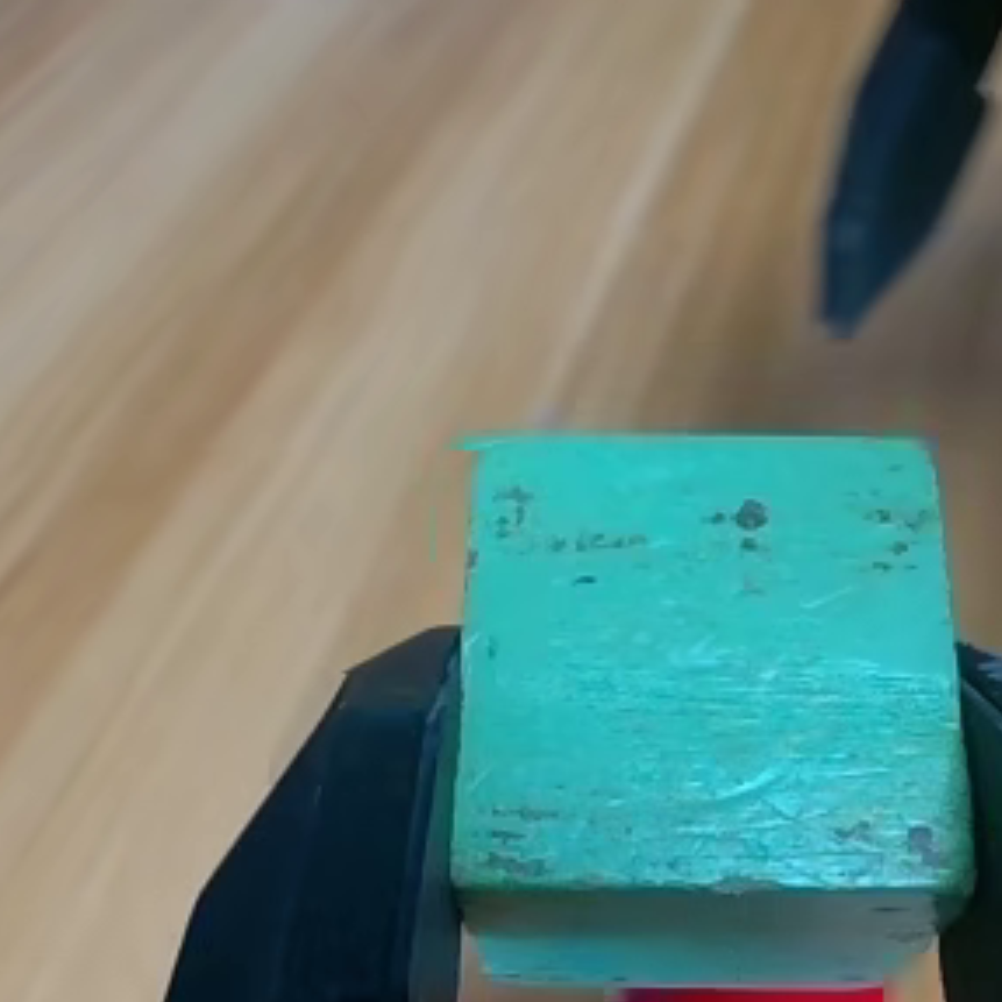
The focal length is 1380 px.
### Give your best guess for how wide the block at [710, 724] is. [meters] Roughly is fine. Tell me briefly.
To fit around the block at [710, 724], the fingers should spread 0.04 m.

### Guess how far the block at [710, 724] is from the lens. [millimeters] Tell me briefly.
The block at [710, 724] has a depth from the camera of 106 mm.

